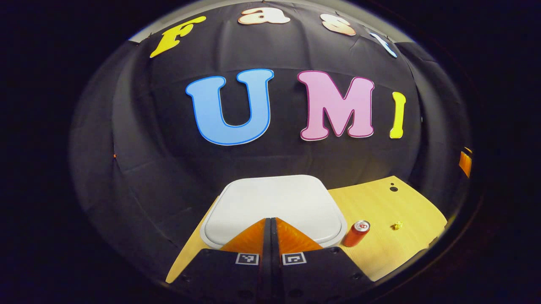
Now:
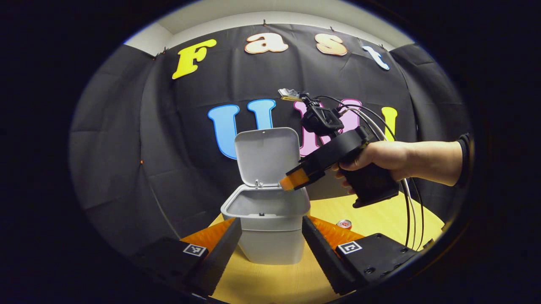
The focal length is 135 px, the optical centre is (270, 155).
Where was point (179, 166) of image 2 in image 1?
[155, 157]
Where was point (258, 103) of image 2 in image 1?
[250, 73]
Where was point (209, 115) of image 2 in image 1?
[188, 90]
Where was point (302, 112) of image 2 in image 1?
[308, 85]
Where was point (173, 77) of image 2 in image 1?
[151, 55]
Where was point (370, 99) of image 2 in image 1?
[381, 81]
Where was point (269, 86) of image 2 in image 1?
[266, 55]
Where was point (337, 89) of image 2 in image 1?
[347, 65]
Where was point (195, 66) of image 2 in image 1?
[177, 41]
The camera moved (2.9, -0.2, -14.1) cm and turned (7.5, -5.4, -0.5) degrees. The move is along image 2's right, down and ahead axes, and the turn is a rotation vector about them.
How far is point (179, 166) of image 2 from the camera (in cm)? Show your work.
In image 1: (155, 157)
Lens distortion: too large to triangulate
Depth by eye ≈ 67.3 cm
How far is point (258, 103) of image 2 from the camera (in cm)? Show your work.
In image 1: (250, 73)
Lens distortion: too large to triangulate
Depth by eye ≈ 57.2 cm
